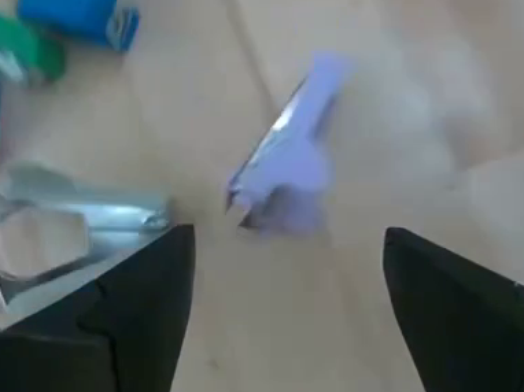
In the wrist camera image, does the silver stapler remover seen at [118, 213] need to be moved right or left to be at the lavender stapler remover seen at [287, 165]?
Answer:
Right
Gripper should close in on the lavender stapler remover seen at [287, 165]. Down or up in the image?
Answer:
Up
